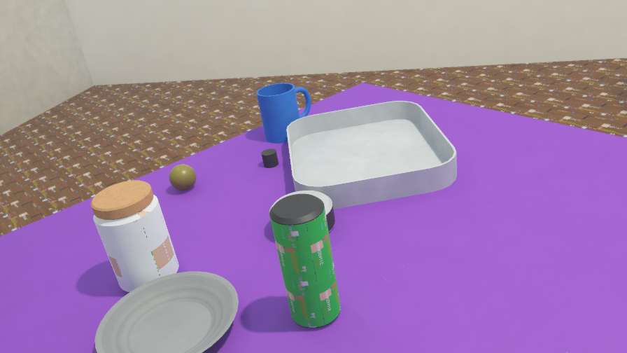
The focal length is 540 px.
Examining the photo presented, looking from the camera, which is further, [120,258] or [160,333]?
[120,258]

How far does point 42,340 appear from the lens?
598mm

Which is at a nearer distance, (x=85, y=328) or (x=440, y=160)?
(x=85, y=328)

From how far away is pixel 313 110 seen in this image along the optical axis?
1.12 meters

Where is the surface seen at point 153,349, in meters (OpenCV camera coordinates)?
(-0.165, 0.178, 0.552)

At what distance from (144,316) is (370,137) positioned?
19.83 inches

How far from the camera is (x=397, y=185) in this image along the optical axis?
2.446 feet

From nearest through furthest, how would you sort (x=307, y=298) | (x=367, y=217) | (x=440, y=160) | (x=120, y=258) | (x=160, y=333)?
(x=307, y=298) → (x=160, y=333) → (x=120, y=258) → (x=367, y=217) → (x=440, y=160)

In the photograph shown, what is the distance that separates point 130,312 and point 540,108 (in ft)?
7.97

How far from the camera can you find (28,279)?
71.0cm

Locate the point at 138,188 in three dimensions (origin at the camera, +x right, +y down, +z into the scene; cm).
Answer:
(-20.4, 1.4, 62.4)

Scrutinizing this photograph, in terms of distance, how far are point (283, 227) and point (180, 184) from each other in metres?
0.40

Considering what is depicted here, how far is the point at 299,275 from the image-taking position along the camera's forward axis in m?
0.52

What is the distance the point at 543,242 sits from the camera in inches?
24.38

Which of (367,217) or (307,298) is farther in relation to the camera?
(367,217)

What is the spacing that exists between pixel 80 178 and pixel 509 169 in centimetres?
238.0

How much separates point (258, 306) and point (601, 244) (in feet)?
1.28

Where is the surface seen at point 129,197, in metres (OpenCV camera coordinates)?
(-0.209, 0.023, 0.608)

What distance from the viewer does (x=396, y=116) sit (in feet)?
3.28

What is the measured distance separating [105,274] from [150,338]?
165 millimetres

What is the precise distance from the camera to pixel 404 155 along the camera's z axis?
86.2 centimetres

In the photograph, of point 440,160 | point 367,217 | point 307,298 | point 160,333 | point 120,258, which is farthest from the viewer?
point 440,160

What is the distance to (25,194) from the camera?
259.7cm
